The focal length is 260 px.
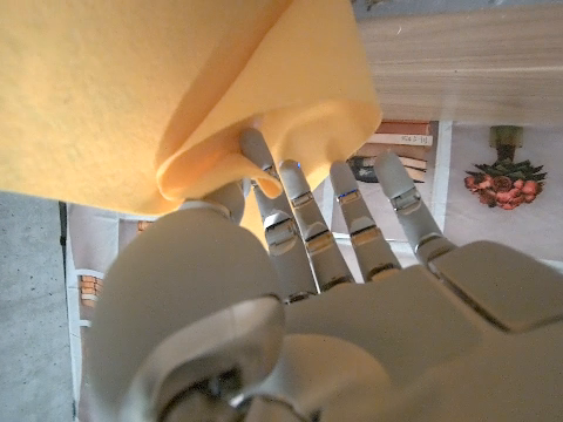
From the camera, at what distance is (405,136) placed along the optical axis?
390 mm

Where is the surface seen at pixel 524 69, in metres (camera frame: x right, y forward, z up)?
(0.203, 0.213, 0.108)

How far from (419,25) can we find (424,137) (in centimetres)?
23.0

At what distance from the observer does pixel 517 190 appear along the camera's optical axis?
0.338 metres

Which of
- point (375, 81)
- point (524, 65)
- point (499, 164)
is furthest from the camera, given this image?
point (499, 164)

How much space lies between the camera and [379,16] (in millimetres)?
183

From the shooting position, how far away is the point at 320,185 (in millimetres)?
439

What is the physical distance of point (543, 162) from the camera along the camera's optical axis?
1.081ft

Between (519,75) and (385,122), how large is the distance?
0.184 meters

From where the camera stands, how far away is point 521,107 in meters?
0.283

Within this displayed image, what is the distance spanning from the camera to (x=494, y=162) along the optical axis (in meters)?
0.349

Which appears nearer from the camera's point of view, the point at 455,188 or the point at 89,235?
the point at 455,188

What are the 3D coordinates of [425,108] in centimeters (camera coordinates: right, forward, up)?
(18.2, 32.7, 11.9)

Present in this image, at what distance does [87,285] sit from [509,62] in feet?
2.987

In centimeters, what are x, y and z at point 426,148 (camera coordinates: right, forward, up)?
(21.6, 38.1, 8.5)

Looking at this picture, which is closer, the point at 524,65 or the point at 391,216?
the point at 524,65

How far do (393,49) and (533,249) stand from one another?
0.318 m

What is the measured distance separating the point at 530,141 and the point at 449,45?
24.3 centimetres

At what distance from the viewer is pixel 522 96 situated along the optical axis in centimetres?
25.9

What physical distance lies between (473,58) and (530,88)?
0.278 ft

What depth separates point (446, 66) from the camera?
0.749 ft

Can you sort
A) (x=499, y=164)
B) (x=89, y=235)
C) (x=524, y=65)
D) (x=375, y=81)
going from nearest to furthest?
1. (x=524, y=65)
2. (x=375, y=81)
3. (x=499, y=164)
4. (x=89, y=235)

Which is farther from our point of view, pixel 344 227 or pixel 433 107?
pixel 344 227
